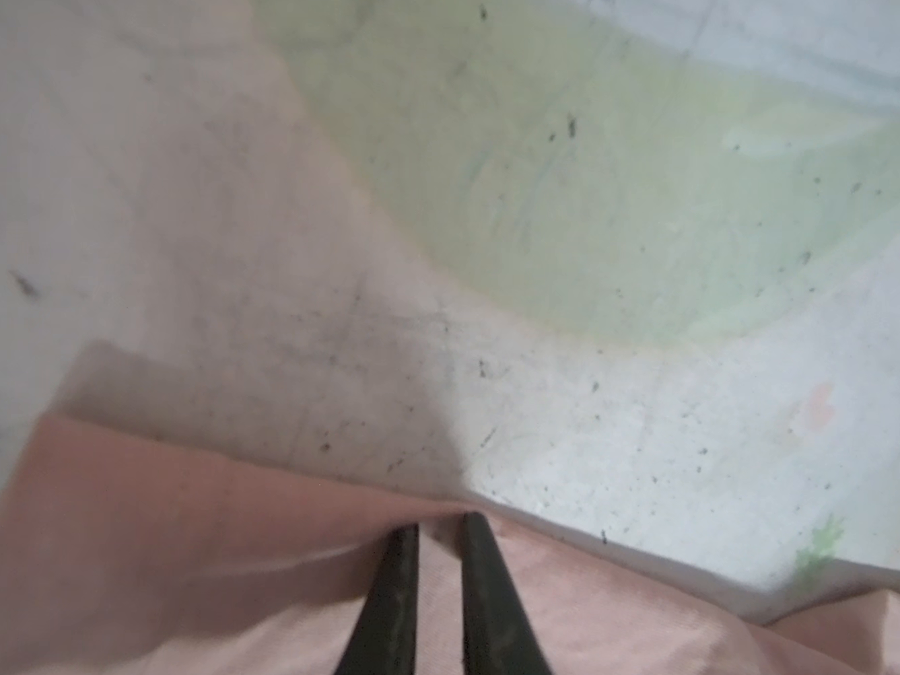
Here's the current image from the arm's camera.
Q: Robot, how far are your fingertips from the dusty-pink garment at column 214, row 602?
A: 42mm
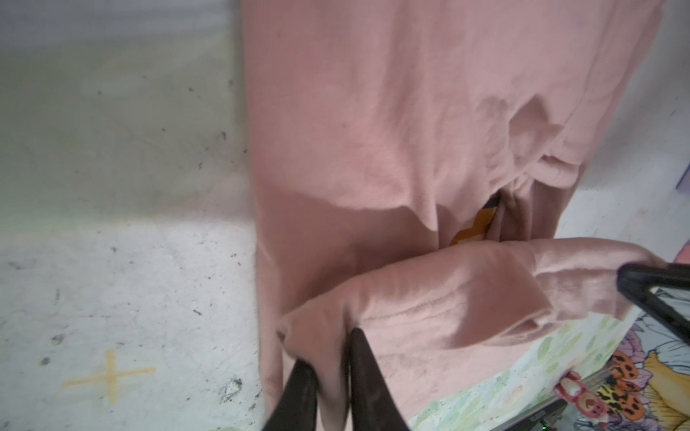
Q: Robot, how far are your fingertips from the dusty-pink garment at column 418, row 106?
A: 94mm
